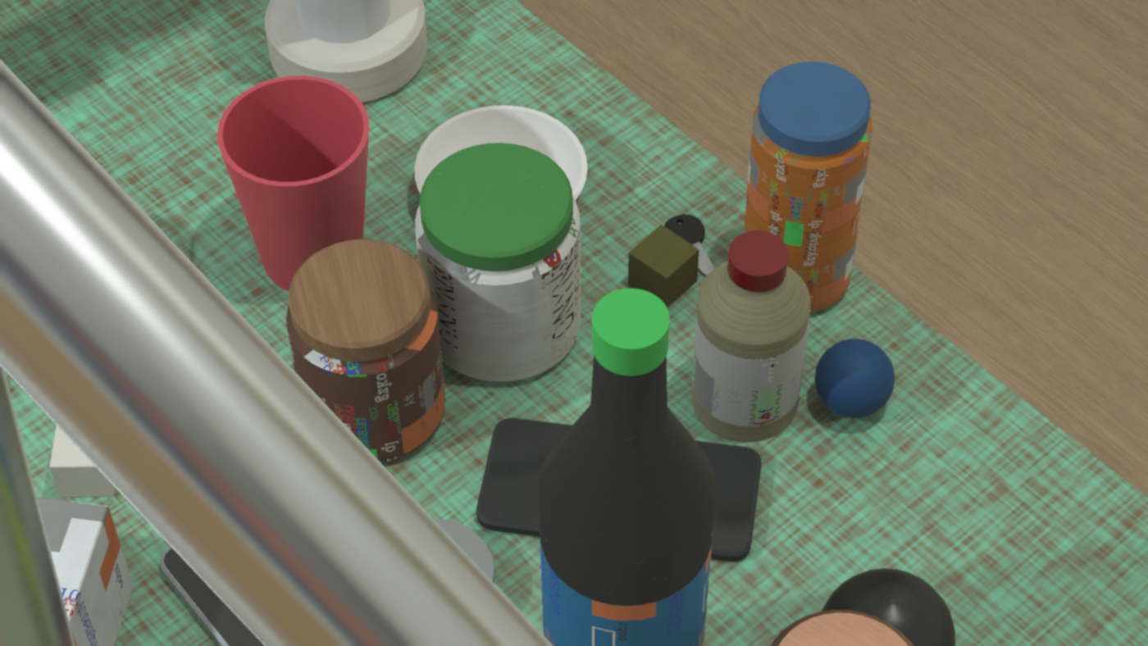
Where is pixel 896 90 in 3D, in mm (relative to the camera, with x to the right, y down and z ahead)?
(376, -271, 2561)

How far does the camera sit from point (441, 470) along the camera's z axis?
3.844ft

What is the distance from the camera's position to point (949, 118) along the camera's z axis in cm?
253.2

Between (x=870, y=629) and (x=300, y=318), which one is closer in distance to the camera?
(x=870, y=629)

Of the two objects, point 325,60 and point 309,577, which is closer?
point 309,577

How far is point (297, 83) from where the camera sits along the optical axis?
3.961ft

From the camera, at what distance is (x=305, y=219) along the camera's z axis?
1184mm

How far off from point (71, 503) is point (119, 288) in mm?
550

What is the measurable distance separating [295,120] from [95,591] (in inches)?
11.87

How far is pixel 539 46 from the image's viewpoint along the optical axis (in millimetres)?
1370

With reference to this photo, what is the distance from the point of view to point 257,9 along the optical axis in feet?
4.567

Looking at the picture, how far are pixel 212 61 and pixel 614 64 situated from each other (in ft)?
4.148

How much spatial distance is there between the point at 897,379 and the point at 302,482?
2.316 ft

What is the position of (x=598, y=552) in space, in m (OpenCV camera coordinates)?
(0.010, 0.096, 0.918)

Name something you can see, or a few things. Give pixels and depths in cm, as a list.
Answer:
- bottle (750,341): 111.4 cm
- key (692,236): 126.7 cm

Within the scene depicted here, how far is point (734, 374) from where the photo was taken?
113.7 cm

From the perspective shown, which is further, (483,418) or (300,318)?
(483,418)

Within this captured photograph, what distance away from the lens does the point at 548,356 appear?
1197mm
